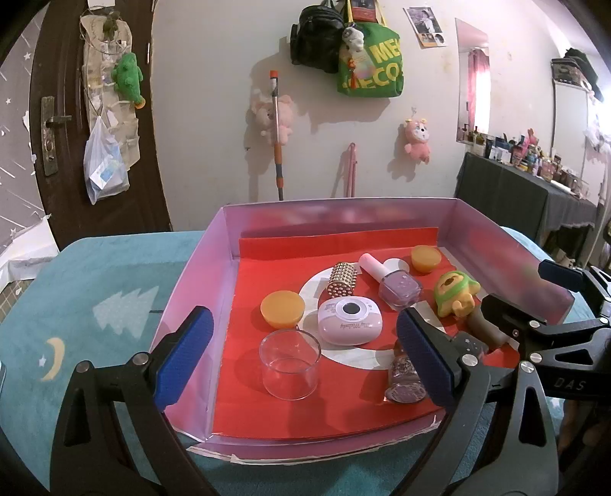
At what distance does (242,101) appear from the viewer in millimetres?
980

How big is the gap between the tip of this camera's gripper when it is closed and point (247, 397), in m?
0.08

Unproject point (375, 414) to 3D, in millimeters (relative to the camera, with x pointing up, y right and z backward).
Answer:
(-111, 47, -118)

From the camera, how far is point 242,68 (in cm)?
88.7

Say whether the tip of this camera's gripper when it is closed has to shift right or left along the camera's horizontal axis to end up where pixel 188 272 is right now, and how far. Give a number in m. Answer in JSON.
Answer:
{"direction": "left", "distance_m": 0.082}

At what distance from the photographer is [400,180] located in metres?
1.25

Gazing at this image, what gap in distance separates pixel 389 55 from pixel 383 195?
782mm

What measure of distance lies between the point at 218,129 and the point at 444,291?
1198 mm

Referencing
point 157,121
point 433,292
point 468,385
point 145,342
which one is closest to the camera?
point 468,385

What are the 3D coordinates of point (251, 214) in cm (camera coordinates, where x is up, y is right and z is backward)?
(3.2, -5.8, -25.7)

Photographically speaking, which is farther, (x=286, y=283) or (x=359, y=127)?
(x=359, y=127)

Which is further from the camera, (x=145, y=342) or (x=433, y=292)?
(x=433, y=292)

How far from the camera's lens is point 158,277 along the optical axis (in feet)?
0.81

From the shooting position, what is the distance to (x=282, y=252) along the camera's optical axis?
27.0 centimetres

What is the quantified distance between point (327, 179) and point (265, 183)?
13.05 inches

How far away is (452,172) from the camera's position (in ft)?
4.03

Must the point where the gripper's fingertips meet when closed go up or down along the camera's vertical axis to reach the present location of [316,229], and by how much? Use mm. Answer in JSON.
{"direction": "up", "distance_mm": 51}

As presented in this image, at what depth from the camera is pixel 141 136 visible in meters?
0.88

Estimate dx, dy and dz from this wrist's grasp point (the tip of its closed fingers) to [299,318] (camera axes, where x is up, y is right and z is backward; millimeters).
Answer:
(-25, -3, -53)

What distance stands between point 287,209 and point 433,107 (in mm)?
1296

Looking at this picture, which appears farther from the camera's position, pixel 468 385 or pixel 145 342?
pixel 145 342

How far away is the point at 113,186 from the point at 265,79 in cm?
82.9

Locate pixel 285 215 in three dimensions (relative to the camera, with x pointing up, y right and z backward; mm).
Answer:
(31, -21, -263)

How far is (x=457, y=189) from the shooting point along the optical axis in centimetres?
127.9

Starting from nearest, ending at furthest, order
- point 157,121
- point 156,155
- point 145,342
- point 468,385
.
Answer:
point 468,385 → point 145,342 → point 157,121 → point 156,155

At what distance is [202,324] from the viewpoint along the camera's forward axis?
97 millimetres

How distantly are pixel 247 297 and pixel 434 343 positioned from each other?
0.18 m
